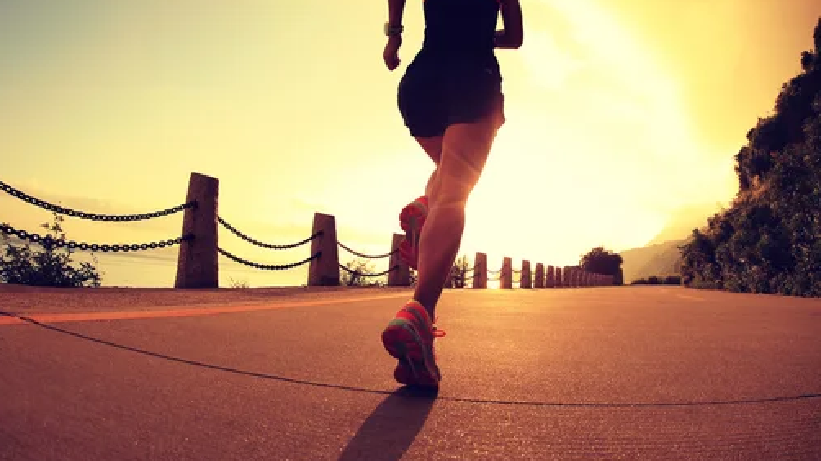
- deeper object, the pink running shoe at column 412, row 345 vs the running woman: The running woman.
- sensor-to-spot at column 463, row 53 distance: 7 feet.
